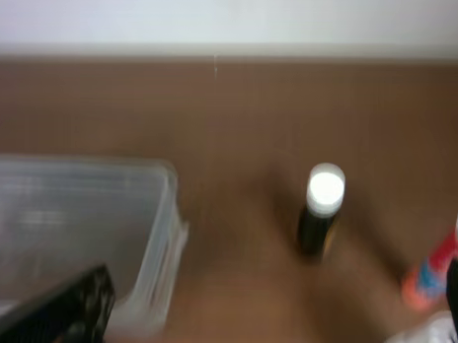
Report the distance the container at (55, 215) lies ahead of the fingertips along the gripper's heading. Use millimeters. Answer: 237
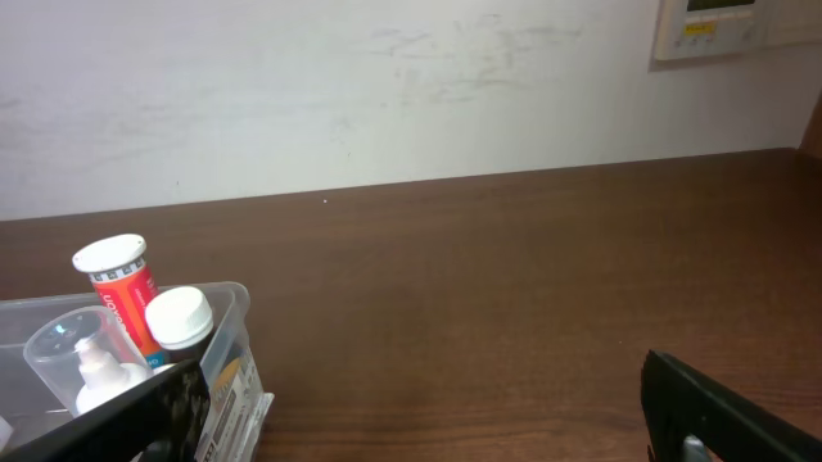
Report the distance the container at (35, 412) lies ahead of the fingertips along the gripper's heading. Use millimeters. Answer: 152
